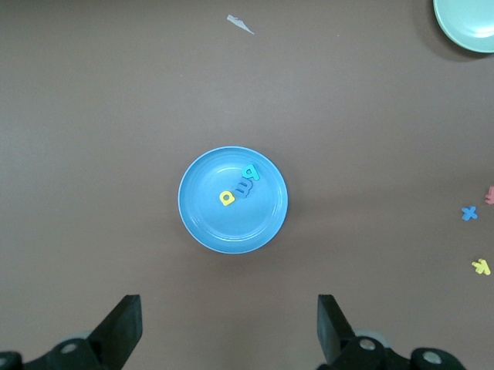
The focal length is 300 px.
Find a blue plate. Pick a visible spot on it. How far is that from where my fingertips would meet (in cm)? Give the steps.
Where the fingertips would meet: at (230, 301), depth ≈ 16.4 cm
Blue plate: at (241, 227), depth ≈ 56.1 cm
Forward = object depth − fingertip depth = 56.1 − 16.4 = 39.7 cm
Right of the fingertips ≈ -0.5 cm
Down from the fingertips ≈ 1.0 cm
Total distance = √(forward² + right² + down²) = √(39.7² + (-0.5)² + 1.0²) = 39.7 cm
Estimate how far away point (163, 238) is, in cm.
57.4
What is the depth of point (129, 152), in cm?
55.3
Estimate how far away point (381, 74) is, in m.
0.53
